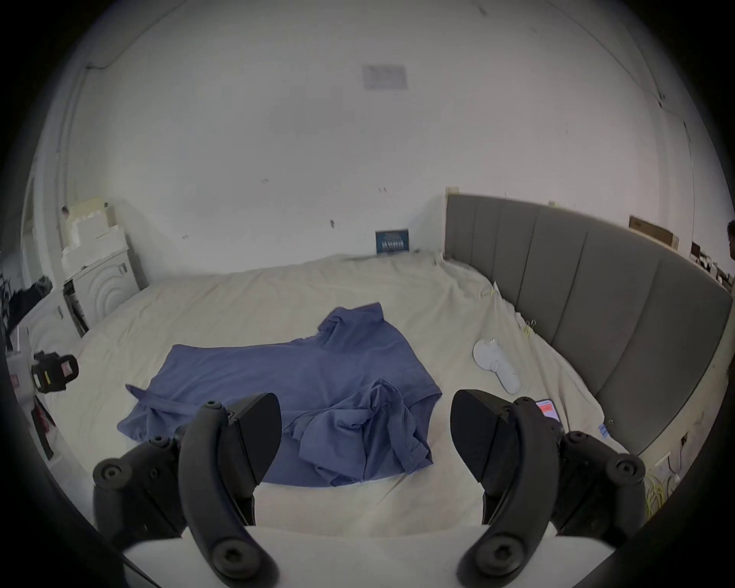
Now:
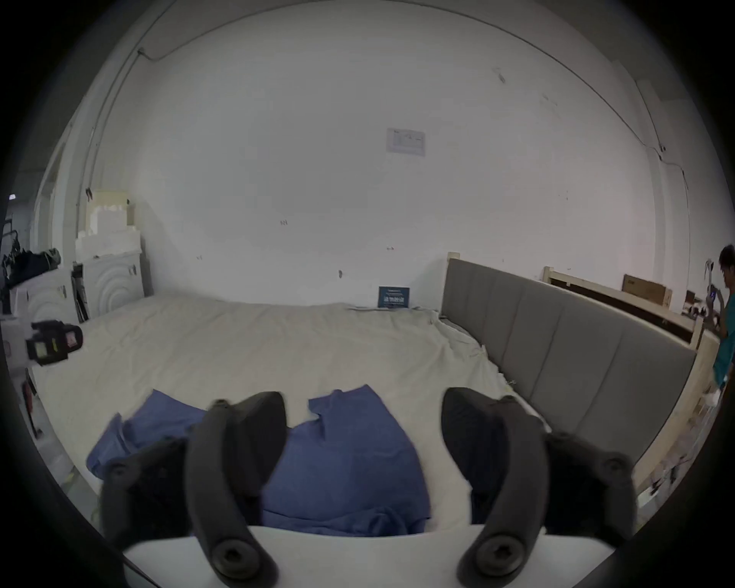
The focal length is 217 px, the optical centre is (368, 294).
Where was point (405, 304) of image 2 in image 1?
[406, 248]
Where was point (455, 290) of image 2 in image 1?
[458, 227]
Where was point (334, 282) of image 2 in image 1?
[327, 235]
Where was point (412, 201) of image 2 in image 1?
[400, 138]
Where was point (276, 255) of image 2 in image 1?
[262, 216]
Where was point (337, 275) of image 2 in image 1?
[329, 225]
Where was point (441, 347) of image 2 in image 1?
[449, 288]
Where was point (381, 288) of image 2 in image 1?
[378, 234]
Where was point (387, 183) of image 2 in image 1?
[371, 122]
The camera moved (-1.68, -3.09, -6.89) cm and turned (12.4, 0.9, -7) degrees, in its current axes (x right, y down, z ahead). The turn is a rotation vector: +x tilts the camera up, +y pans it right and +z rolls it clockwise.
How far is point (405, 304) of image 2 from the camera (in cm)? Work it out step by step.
Match in image 1: (406, 248)
Lens distortion: small
Without the rotation = (406, 248) rotated by (-12.4, -0.9, 7) degrees = (404, 300)
Parallax in y = 300 - 304 = -4 px, too small to triangulate
Depth by eye ≈ 125.3 cm
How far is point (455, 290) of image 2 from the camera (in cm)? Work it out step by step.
Match in image 1: (458, 227)
Lens distortion: too large to triangulate
Depth by eye ≈ 96.5 cm
